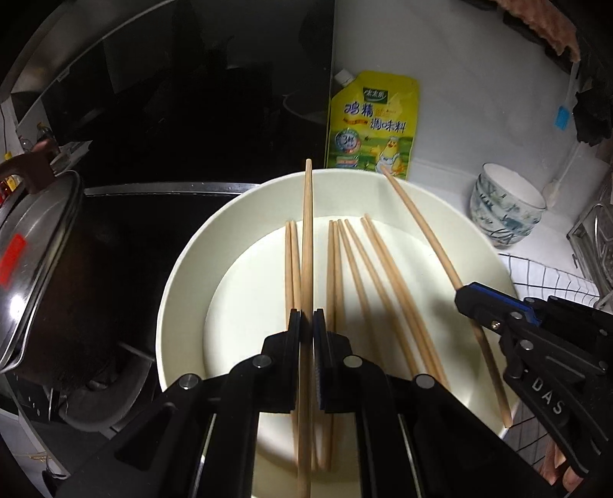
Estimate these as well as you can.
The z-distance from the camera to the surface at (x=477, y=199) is 26.2 centimeters.
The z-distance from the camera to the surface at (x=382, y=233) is 24.9 centimeters.
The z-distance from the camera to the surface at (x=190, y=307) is 16.9 centimeters.
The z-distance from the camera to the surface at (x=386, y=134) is 28.2 centimeters.
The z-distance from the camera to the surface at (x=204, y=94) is 21.1 centimeters.
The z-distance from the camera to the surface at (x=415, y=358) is 17.1 centimeters.
